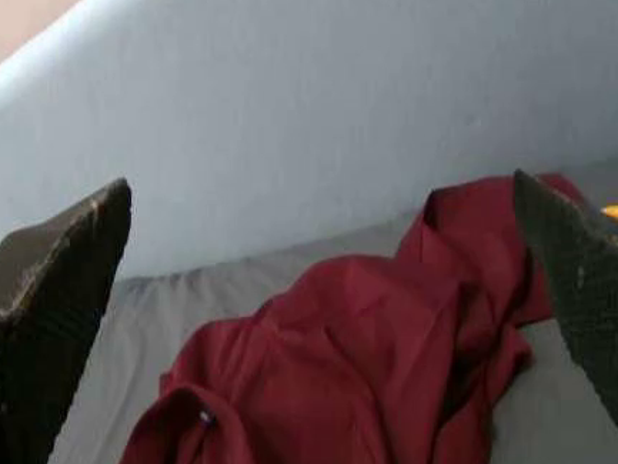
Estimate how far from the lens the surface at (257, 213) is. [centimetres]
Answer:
About 72.4 centimetres from the camera.
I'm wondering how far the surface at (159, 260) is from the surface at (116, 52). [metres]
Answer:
I get 0.313 metres.
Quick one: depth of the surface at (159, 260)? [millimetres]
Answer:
Estimated at 858 millimetres.
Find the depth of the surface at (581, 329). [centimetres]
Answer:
Looks like 10.5 centimetres.
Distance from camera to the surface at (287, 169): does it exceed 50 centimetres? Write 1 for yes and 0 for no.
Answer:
1
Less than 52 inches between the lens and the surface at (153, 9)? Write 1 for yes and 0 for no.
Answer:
1
